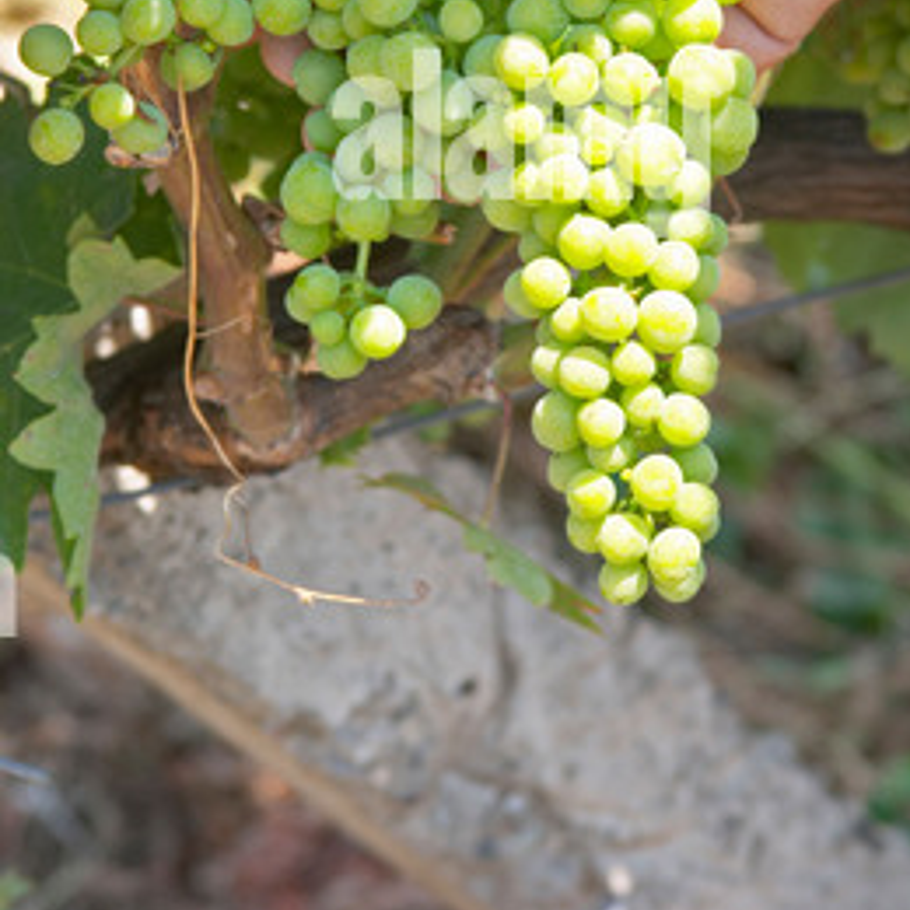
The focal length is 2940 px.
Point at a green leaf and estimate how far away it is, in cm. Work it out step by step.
Position in the image: (75, 397)
Edges: (75, 603), (99, 239)
Apparent size = sqrt((99 - 75)**2 + (603 - 239)**2) = 365 px
Actual size ~ 8.0 cm
Distance = focal length * actual size / apparent size = 2940 * 8.0 / 365 = 64.4 cm
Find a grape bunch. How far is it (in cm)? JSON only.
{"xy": [456, 75], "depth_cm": 59.3}
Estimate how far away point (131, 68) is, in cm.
60.7
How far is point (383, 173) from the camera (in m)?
0.595
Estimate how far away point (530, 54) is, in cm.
58.3
